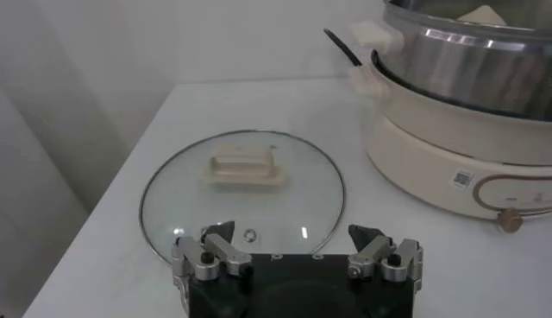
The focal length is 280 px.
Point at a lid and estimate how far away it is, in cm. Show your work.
Location: (255, 178)
Endpoints: (142, 199), (344, 187)
Span in pixels = √((344 - 142)² + (199 - 187)²) = 202 px
Actual span ≈ 28.5 cm
Distance from the camera = focal length · actual span / span in pixels = 280 · 28.5 / 202 = 39.5 cm
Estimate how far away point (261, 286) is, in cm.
13.7
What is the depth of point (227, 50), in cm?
63.9
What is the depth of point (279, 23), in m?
0.60
